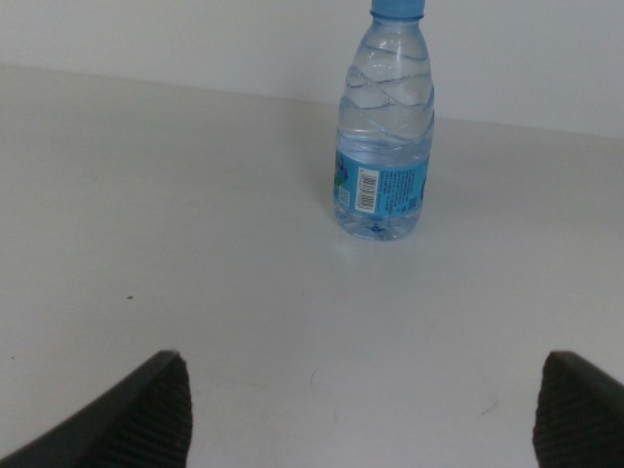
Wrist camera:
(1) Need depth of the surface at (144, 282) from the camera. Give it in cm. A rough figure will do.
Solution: Maybe 38cm.
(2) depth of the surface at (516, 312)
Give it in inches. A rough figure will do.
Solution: Roughly 14in from the viewpoint.
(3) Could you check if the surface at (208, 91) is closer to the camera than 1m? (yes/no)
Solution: Yes.
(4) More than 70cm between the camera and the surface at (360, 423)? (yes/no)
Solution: No.
